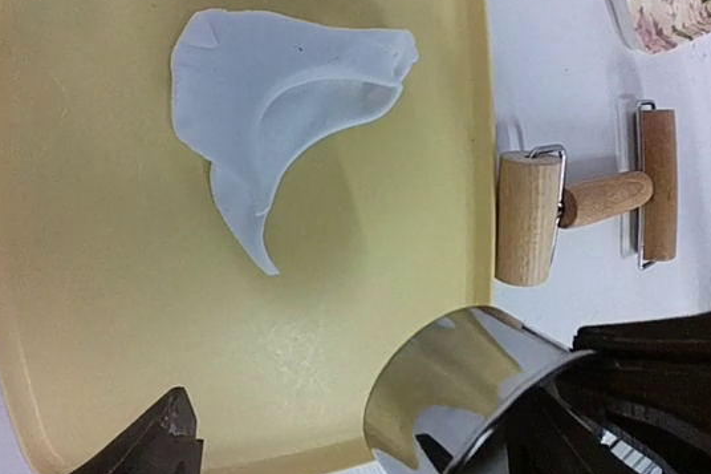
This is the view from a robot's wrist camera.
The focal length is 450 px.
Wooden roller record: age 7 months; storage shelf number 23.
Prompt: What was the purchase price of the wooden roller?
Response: The price of the wooden roller cannot be determined from the photo.

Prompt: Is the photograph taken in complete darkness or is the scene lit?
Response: The scene is lit, and the objects are clearly visible.

Prompt: What's the left-right separation from the fingertips to the yellow cutting board at (78, 272)? No need to be exact.
Response: Left 11 cm

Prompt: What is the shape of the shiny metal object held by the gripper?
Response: It is a round, hollow ring resembling a short cylinder.

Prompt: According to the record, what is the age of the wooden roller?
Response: The record states that the wooden roller is 7 months old.

Prompt: Lining up with the cutter at (463, 398) — what's the left/right and up/down move for the gripper? No need to be exact.
Response: Right 2 cm, up 1 cm

